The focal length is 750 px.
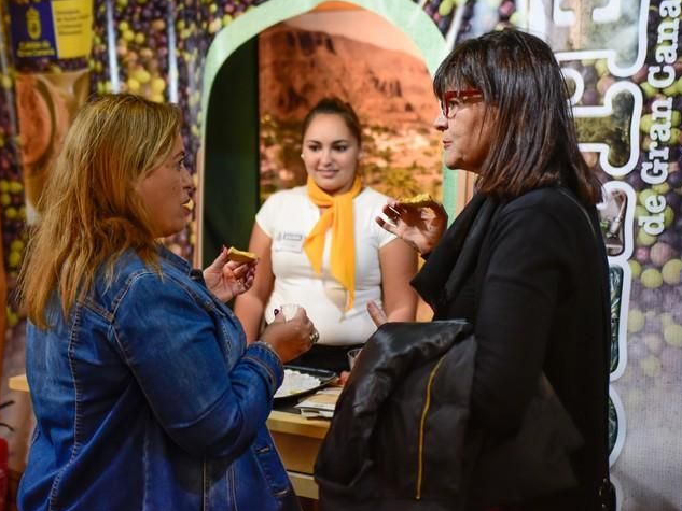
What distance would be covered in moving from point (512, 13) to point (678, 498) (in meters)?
1.52

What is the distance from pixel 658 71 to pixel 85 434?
177 cm

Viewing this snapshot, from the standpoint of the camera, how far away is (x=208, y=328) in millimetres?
1246

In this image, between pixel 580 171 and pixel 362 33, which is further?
pixel 362 33

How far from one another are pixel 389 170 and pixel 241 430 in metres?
1.97

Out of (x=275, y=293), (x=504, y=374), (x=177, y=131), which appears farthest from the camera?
(x=275, y=293)

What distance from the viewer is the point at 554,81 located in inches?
49.3

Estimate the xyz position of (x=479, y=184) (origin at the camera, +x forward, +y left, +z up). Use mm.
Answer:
(1294, -241, 123)

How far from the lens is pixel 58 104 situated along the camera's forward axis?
305 centimetres

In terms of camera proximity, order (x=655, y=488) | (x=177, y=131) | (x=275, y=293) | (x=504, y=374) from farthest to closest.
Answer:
(x=275, y=293), (x=655, y=488), (x=177, y=131), (x=504, y=374)

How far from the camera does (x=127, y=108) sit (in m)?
1.27

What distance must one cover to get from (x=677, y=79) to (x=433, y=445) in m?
1.47

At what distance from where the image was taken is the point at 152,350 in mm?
1170

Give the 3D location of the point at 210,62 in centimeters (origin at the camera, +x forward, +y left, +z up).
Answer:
(275, 48, 71)

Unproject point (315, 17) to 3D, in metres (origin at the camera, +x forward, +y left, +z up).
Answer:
(3.10, 0.11, 0.99)

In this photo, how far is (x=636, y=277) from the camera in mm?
2175

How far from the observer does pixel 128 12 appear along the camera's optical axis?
2844 millimetres

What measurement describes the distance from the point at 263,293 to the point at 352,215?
1.47 feet

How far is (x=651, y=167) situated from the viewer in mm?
2138

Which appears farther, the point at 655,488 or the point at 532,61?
the point at 655,488

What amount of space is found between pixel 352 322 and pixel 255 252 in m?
0.46

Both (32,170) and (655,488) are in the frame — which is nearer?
(655,488)

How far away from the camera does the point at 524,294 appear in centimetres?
110
